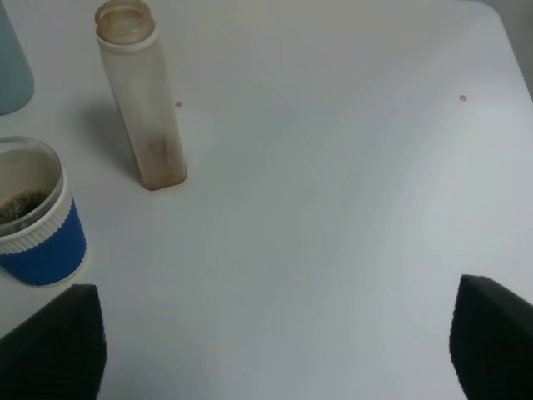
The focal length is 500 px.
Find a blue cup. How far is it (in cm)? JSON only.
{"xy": [33, 218], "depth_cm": 32.3}
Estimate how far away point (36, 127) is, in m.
0.491
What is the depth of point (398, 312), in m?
0.377
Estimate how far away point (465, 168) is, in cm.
47.1
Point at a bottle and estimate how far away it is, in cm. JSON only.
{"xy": [139, 96], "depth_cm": 36.1}
